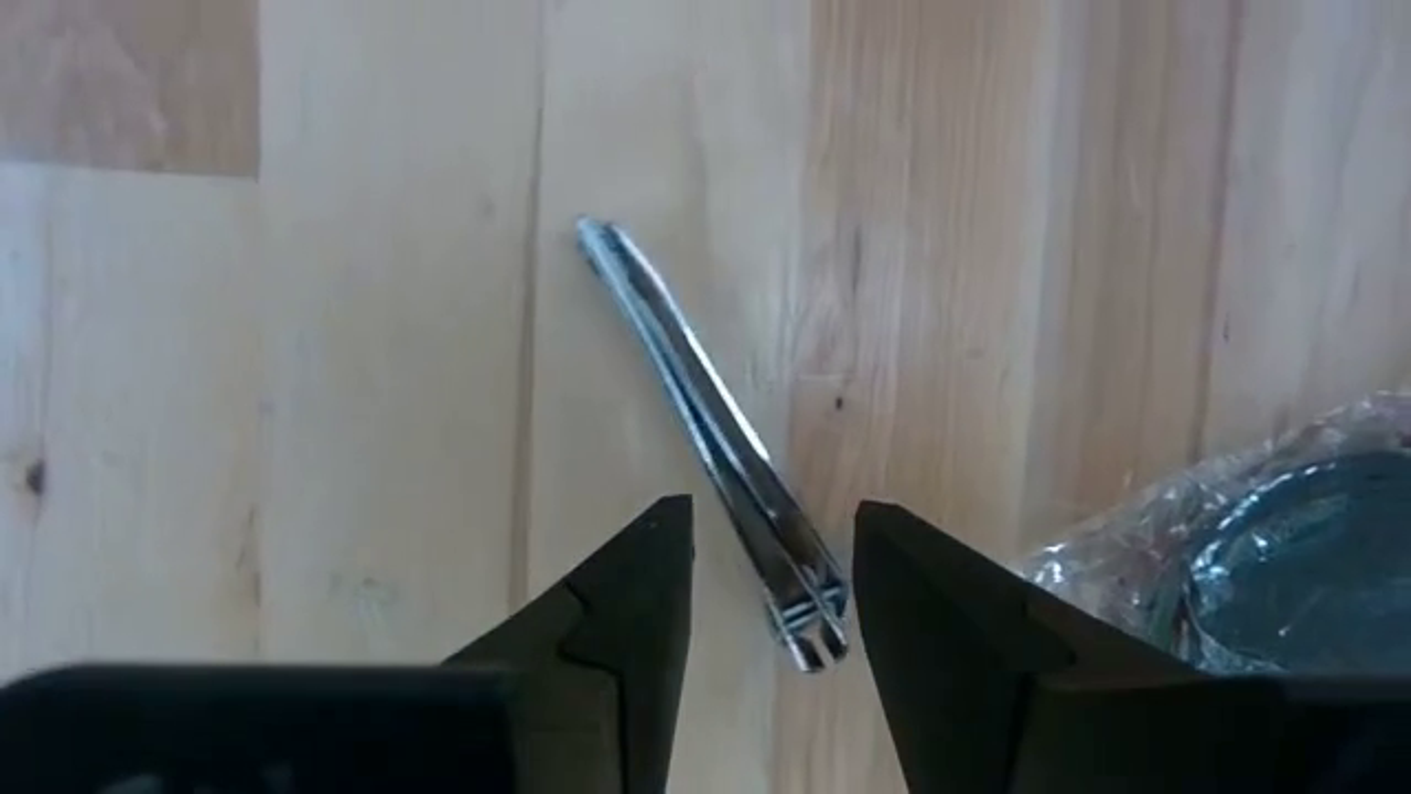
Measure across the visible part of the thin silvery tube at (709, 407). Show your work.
Real span ≈ 8.3 cm
Opposite edges: (621, 230), (837, 660)
Apparent span = √((837 - 621)² + (660 - 230)²) = 481 px
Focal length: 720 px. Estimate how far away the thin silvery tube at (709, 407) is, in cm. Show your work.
Distance = focal length · real span / apparent span = 720 · 8.3 / 481 = 12.4 cm
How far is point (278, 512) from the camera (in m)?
0.116
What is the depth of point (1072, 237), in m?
0.125
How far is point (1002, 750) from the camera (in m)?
0.063
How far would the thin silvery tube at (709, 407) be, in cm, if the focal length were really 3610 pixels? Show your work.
Distance = focal length · real span / apparent span = 3610 · 8.3 / 481 = 62.3 cm
